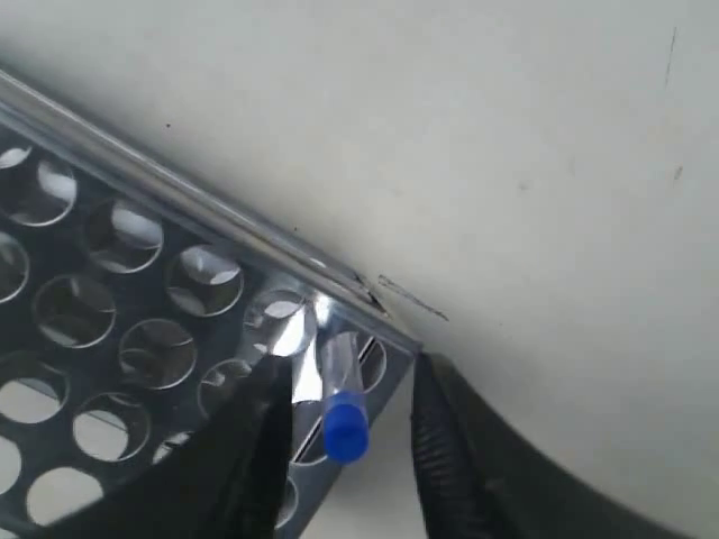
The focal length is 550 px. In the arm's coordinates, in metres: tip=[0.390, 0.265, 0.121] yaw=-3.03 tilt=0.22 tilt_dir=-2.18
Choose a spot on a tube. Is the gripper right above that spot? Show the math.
Tube: at (343, 408)
Going straight down, the gripper lands at: (327, 313)
Error right in the picture: about 0.001 m
Error up in the picture: about -0.017 m
Picture right, in the arm's axes = (cos(yaw), sin(yaw)) = (cos(-3.03), sin(-3.03)) = (-0.994, -0.111)
Picture up, in the arm's axes = (-sin(yaw), cos(yaw)) = (0.111, -0.994)
Move = error right * picture right + error up * picture up = 0.001 * (-0.994, -0.111) + (-0.017) * (0.111, -0.994) = (-0.003, 0.017) m
New position = tip + move = (0.390, 0.265) + (-0.003, 0.017) = (0.387, 0.282) m
Length of the move = sqrt((-0.003)^2 + 0.017^2) = 0.017 m
Lined up (within 0.02 m)? 0.017 < 0.02, so yes
